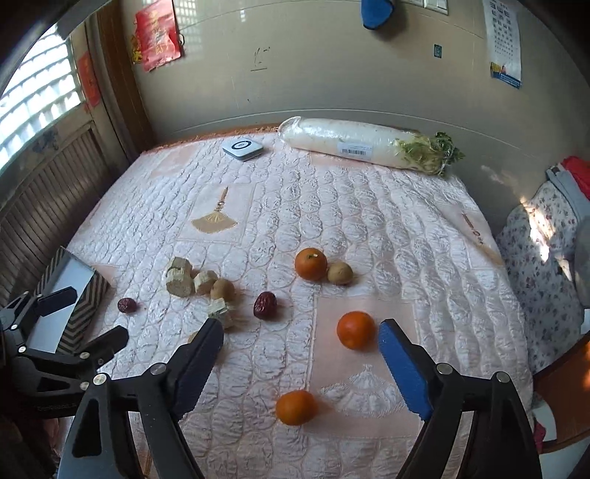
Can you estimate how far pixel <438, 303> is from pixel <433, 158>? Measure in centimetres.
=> about 24.7 cm
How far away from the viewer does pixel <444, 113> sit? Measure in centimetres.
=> about 53.0 cm
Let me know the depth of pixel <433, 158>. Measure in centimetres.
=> about 29.8 cm
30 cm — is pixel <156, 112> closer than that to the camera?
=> no
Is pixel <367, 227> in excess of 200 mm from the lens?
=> yes
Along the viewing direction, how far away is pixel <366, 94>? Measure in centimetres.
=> about 54.6 cm
